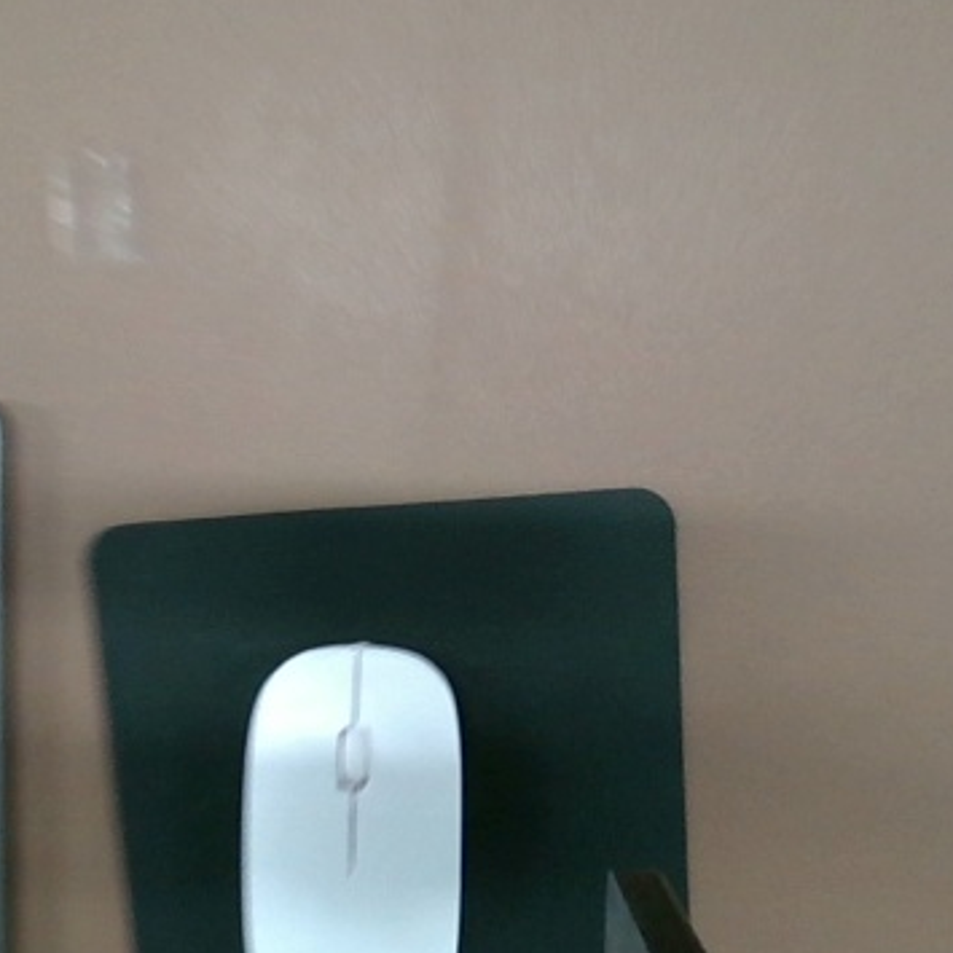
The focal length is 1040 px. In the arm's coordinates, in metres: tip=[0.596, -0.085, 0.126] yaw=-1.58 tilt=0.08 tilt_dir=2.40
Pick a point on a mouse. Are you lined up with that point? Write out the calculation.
Mouse: pixel (353, 841)
Spot straight below the gripper: (354, 665)
Error right in the image ≈ -0.001 m
Error up in the image ≈ -0.046 m
Image right, in the arm's axes = (cos(yaw), sin(yaw)) = (cos(-1.58), sin(-1.58)) = (-0.009, -1.000)
Image up, in the arm's axes = (-sin(yaw), cos(yaw)) = (1.000, -0.009)
Move = error right * image right + error up * image up = -0.001 * (-0.009, -1.000) + (-0.046) * (1.000, -0.009) = (-0.046, 0.001) m
Target = tip + move = (0.596, -0.085) + (-0.046, 0.001) = (0.550, -0.084) m
Length of the move = sqrt((-0.046)^2 + 0.001^2) = 0.046 m
Lined up (within 0.02 m)? 0.046 >= 0.02, so no
